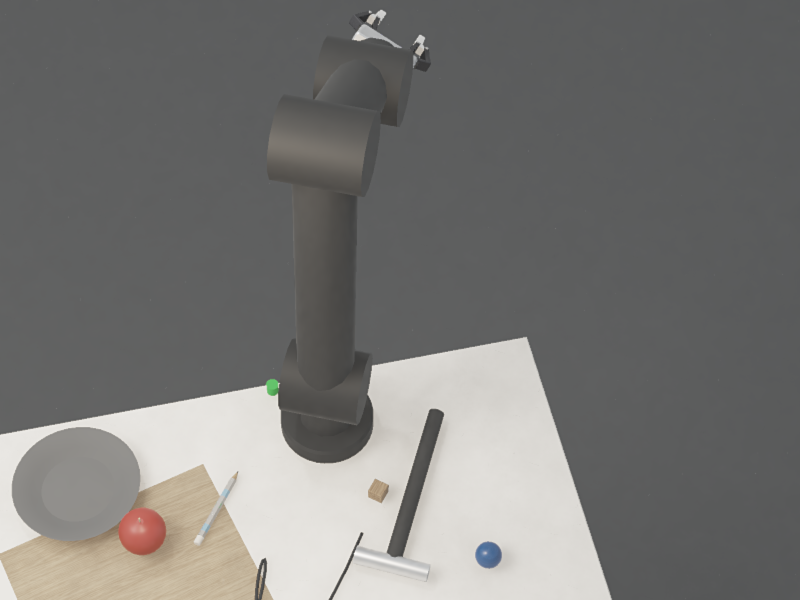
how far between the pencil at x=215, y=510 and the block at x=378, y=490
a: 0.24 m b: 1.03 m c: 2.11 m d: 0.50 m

a

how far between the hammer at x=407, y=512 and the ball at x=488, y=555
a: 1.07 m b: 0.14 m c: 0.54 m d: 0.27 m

b

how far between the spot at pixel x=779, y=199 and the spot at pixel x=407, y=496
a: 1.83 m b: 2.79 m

a

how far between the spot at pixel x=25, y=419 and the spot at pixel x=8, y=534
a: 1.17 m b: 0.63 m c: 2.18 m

a

